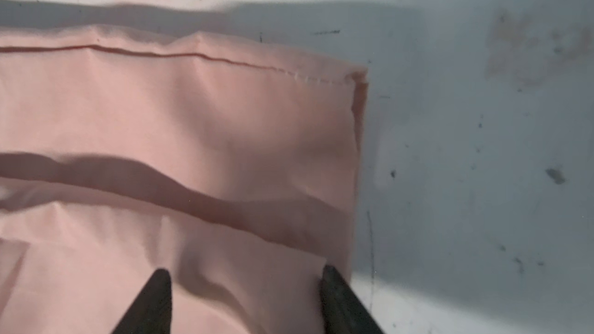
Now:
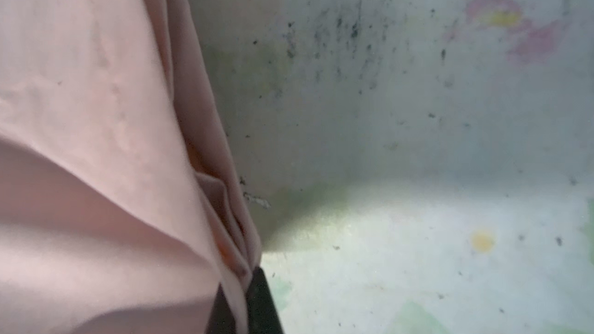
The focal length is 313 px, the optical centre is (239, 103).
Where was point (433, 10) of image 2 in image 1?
out of view
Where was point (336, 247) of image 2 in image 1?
out of view
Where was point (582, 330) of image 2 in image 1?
out of view
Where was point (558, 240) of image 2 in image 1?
out of view
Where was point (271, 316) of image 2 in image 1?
on the gripper
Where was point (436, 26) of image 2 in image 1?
out of view
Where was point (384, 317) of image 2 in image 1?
out of view
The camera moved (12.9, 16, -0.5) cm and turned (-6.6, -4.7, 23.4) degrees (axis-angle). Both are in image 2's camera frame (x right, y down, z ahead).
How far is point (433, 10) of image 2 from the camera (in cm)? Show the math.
Same point in image 1: out of view, so can't triangulate
Depth by eye ≈ 10.2 cm
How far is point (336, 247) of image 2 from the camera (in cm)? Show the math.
Same point in image 1: out of view, so can't triangulate
Depth by eye ≈ 12.6 cm
